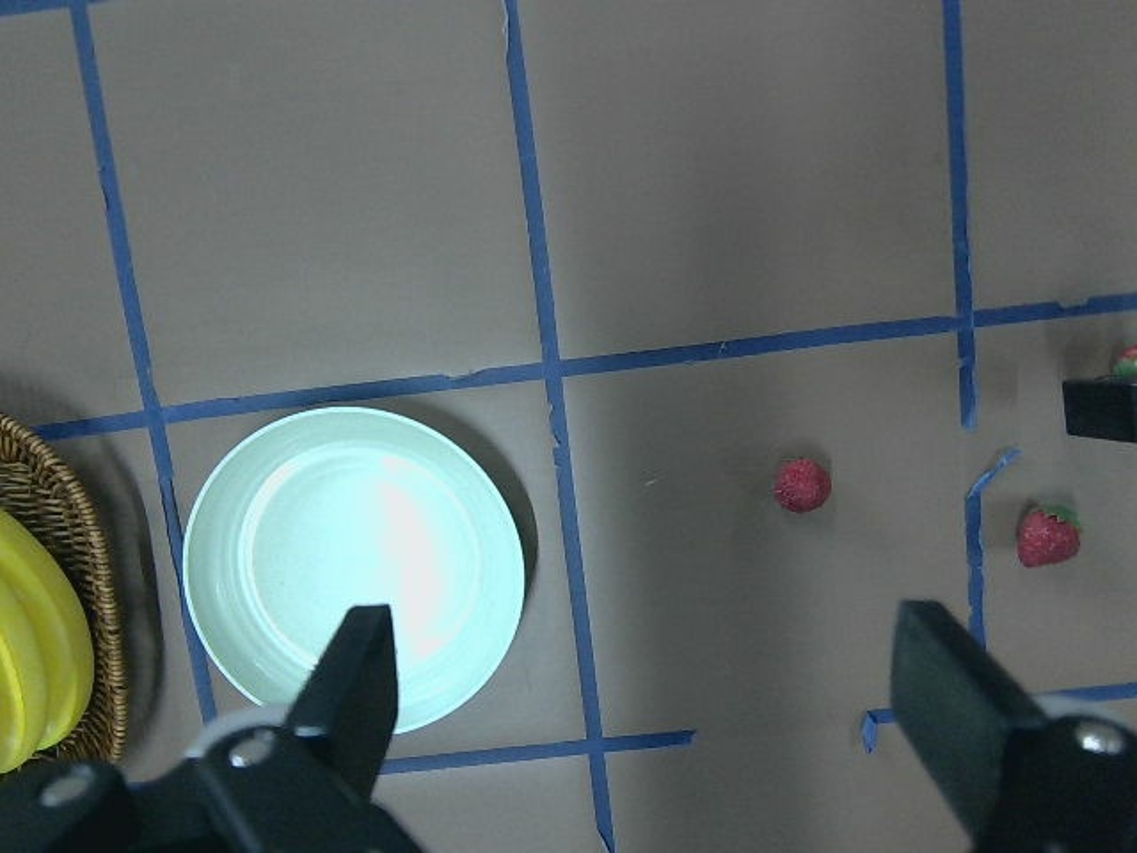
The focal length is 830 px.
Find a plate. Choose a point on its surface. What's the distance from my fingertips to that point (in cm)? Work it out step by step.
Where the fingertips would meet: at (642, 625), depth ≈ 15.9 cm
Plate: at (354, 566), depth ≈ 49.7 cm
Forward = object depth - fingertip depth = 49.7 - 15.9 = 33.8 cm
Right of the fingertips ≈ -14.8 cm
Down from the fingertips ≈ 4.7 cm
Total distance = √(forward² + right² + down²) = √(33.8² + (-14.8)² + 4.7²) = 37.2 cm
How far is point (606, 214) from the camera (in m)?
0.470
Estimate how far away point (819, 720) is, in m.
0.513
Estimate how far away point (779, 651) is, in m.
0.507
